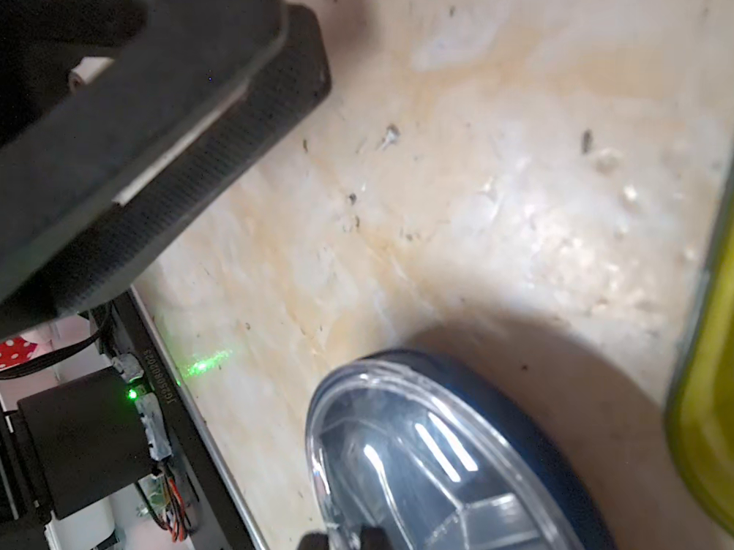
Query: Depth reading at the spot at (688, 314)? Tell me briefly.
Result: The spot at (688, 314) appears at a camera distance of 7.0 centimeters.
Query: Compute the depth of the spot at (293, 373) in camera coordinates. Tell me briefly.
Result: The spot at (293, 373) is at a depth of 15.8 centimeters.
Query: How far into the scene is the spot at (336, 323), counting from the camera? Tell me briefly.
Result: In this image, the depth of the spot at (336, 323) is roughly 13.4 centimeters.
